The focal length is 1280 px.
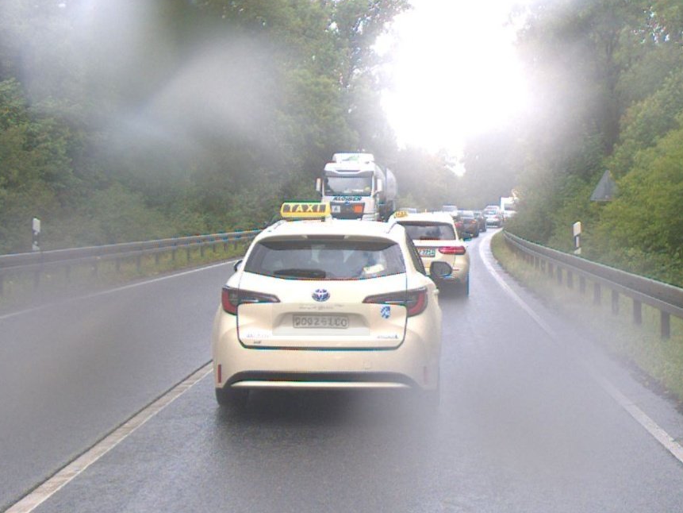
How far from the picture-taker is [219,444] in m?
8.90

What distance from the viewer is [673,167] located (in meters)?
25.2

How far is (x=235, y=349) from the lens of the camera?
9.14 metres

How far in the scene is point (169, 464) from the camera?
7.92 meters

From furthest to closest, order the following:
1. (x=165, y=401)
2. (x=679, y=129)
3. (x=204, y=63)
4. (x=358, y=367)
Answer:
1. (x=204, y=63)
2. (x=679, y=129)
3. (x=165, y=401)
4. (x=358, y=367)

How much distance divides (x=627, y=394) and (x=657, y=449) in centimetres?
261

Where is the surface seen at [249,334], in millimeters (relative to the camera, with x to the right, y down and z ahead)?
(-647, 524, 9137)

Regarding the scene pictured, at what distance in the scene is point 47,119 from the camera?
36.7m

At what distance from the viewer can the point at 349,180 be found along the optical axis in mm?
60214

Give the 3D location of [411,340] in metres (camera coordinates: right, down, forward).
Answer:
(0.49, 0.56, 9.03)

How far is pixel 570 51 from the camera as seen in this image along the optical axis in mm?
49507

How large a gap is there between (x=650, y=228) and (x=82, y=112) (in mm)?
17614

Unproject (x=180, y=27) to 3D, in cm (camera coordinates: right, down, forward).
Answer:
(-665, -903, 5316)

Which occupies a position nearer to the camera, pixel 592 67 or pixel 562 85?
pixel 562 85

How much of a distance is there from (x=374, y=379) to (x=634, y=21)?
4177 cm

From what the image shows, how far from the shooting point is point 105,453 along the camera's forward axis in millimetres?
8287

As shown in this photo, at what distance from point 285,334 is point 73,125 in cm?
2876

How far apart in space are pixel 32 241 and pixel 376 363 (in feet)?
64.8

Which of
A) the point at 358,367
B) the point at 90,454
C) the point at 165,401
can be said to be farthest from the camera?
the point at 165,401

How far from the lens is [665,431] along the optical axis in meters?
9.08

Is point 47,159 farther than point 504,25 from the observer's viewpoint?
No

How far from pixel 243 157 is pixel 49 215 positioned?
37832mm

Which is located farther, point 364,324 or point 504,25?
point 504,25
